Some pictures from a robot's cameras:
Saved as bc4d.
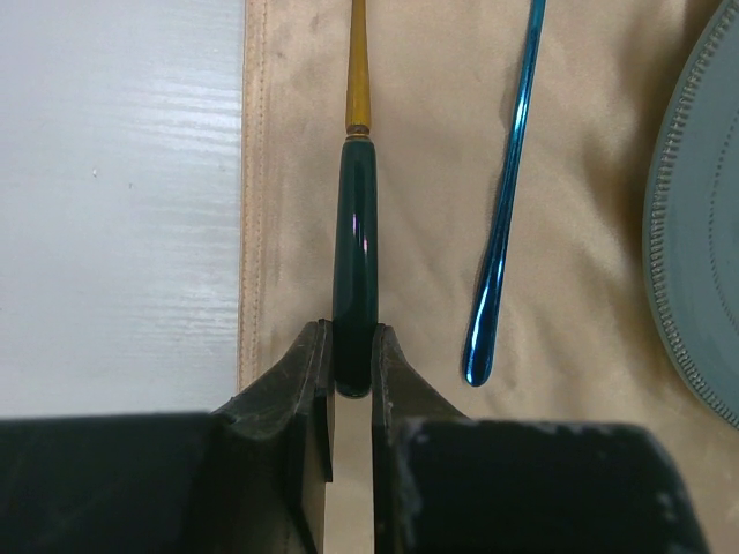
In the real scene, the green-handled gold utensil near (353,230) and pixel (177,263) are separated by 68 millimeters, point to point.
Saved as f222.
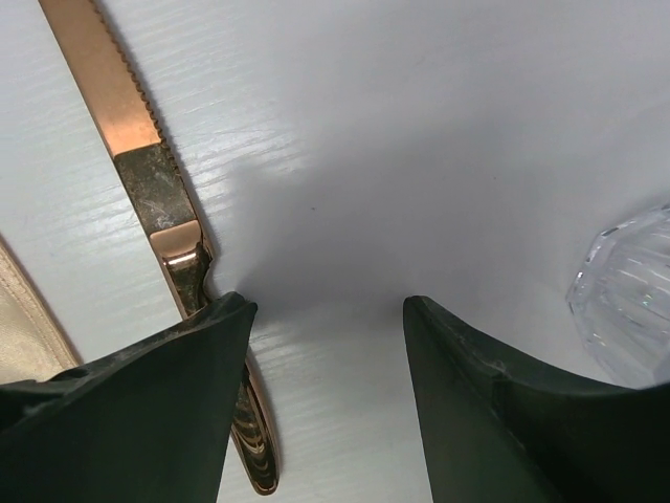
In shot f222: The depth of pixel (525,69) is 133 millimeters.
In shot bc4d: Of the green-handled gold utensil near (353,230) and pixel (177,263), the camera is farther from pixel (177,263).
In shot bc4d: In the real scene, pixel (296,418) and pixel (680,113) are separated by 149 millimeters, point to point.
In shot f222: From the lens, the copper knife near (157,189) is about 134 millimeters away.
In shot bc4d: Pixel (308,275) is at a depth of 163 millimeters.
